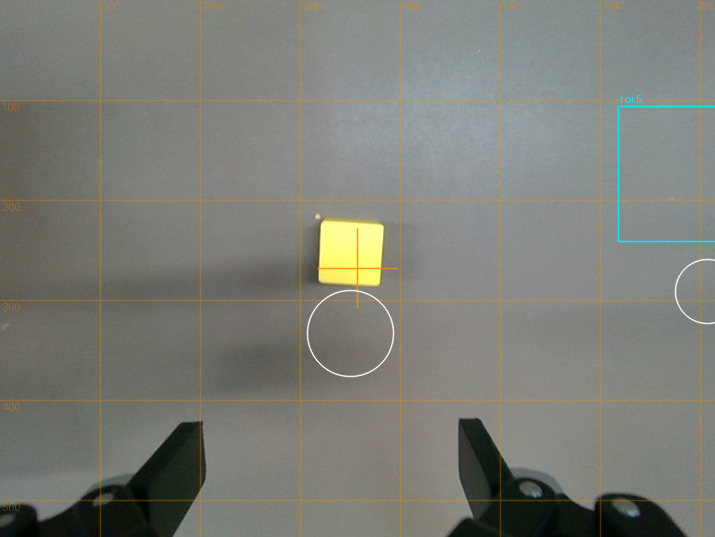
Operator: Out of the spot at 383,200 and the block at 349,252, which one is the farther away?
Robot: the spot at 383,200
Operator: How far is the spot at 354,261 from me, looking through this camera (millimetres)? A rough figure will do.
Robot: 326 mm
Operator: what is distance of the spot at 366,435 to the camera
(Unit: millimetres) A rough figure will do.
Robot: 412 mm
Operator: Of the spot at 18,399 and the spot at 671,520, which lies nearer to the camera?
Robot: the spot at 671,520
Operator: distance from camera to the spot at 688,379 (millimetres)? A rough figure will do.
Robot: 400 mm
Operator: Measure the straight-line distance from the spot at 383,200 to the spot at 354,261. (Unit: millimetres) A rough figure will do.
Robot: 75 mm
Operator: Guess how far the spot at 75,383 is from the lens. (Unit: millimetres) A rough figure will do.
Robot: 405 mm
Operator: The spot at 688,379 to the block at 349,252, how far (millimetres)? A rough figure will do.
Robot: 344 mm
